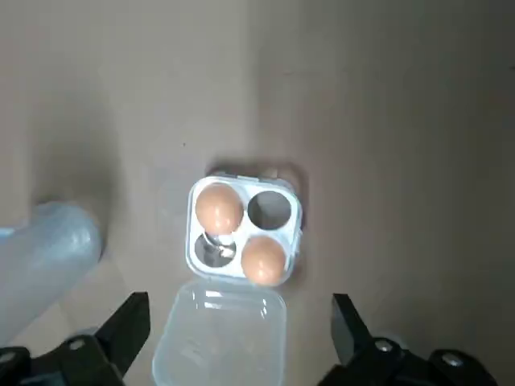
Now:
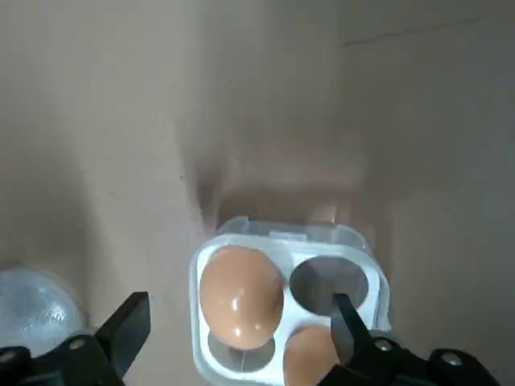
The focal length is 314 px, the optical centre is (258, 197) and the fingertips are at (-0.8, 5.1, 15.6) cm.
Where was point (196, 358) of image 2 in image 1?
[187, 256]
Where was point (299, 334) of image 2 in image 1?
[251, 242]
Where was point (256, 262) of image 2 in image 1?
[228, 191]
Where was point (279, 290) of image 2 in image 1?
[241, 208]
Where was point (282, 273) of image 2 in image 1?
[243, 200]
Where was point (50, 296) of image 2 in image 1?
[79, 222]
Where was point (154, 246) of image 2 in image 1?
[162, 187]
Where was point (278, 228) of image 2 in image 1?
[242, 176]
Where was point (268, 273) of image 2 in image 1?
[235, 198]
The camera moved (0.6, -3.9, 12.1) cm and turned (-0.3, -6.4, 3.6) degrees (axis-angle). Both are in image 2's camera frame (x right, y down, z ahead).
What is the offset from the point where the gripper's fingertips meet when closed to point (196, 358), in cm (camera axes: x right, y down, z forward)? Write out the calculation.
Match in image 1: (187, 256)
Lens distortion: small
Corrected for the turn = (187, 256) rotated by (0.3, 6.4, -3.6) degrees = (227, 256)
Parallax in y = 256 - 358 = -102 px
Pixels from centre = 256 - 197 = 59 px
Depth = (focal length * move down - pixels from centre * move ahead) / parallax = (314 * (-3.9) - 59 * 12.1) / (-102) = (-1224.6 - 713.9) / (-102) = -1938.5 / (-102) = 19.0 cm
Right of the camera = (x - centre x) * depth / focal length = (196 - 258) * 19.0 / 314 = -3.8 cm
Down from the camera = (y - centre y) * depth / focal length = (358 - 197) * 19.0 / 314 = 9.7 cm
From the fingertips = (right, down, depth) - fingertips = (-3.8, 9.7, 19.0) - (-0.8, 5.1, 15.6) = (-3.0, 4.6, 3.4) cm
Is that point where the fingertips would close? no
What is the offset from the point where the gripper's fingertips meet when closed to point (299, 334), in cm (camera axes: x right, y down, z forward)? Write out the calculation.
Match in image 1: (251, 242)
Lens distortion: small
Corrected for the turn = (251, 242) rotated by (0.3, 6.4, -3.6) degrees = (289, 240)
Parallax in y = 240 - 334 = -94 px
Pixels from centre = 240 - 197 = 43 px
Depth = (focal length * move down - pixels from centre * move ahead) / parallax = (314 * (-3.9) - 43 * 12.1) / (-94) = (-1224.6 - 520.3) / (-94) = -1744.9 / (-94) = 18.6 cm
Right of the camera = (x - centre x) * depth / focal length = (299 - 258) * 18.6 / 314 = 2.4 cm
Down from the camera = (y - centre y) * depth / focal length = (334 - 197) * 18.6 / 314 = 8.1 cm
From the fingertips = (right, down, depth) - fingertips = (2.4, 8.1, 18.6) - (-0.8, 5.1, 15.6) = (3.2, 3.0, 3.0) cm
Is that point where the fingertips would close? no
